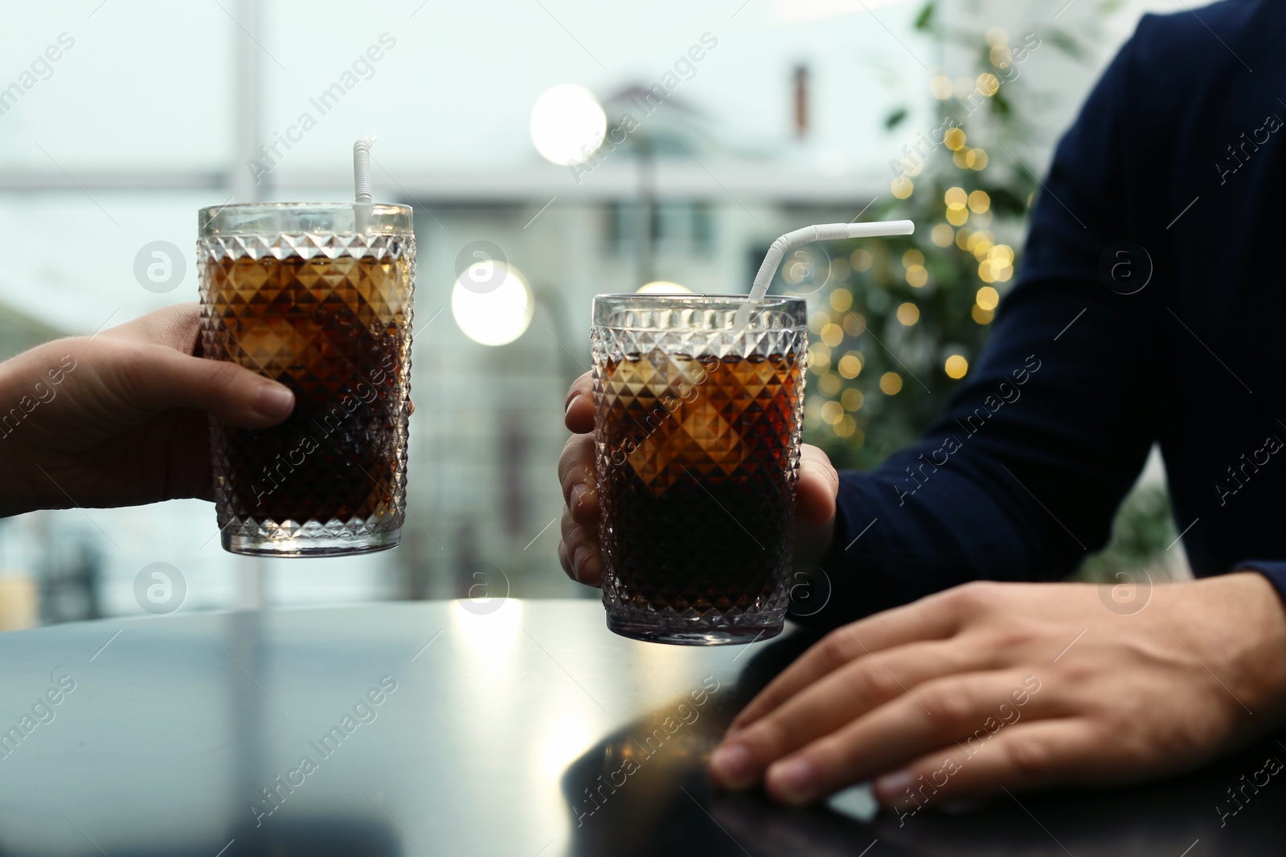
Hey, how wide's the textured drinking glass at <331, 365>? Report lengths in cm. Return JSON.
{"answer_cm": 7.6}

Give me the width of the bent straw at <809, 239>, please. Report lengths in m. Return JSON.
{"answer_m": 0.006}

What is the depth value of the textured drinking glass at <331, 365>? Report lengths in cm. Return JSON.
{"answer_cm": 63.0}

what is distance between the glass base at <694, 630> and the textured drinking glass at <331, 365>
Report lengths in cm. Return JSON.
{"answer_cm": 16.6}

